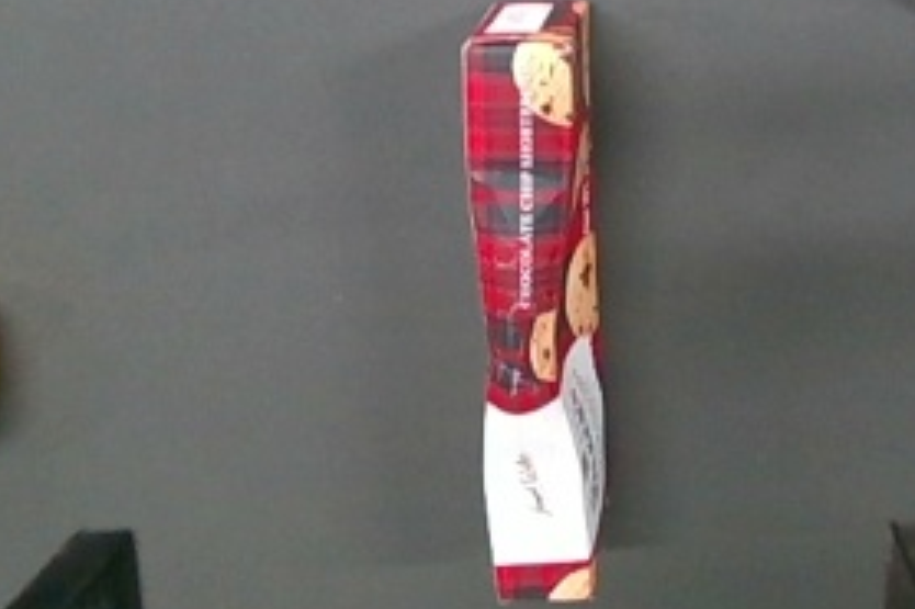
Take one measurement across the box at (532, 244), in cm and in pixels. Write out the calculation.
True size ≈ 23.7 cm
Opposite edges: (524, 3), (545, 598)
Size in pixels = sqrt((545 - 524)^2 + (598 - 3)^2) = 595 px
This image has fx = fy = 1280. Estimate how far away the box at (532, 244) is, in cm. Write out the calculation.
Depth = focal length * true size / size in pixels = 1280 * 23.7 / 595 = 51.0 cm
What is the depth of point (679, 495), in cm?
59.9
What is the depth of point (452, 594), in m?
0.607
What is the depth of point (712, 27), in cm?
55.7
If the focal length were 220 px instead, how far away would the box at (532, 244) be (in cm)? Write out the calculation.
Depth = focal length * true size / size in pixels = 220 * 23.7 / 595 = 8.8 cm
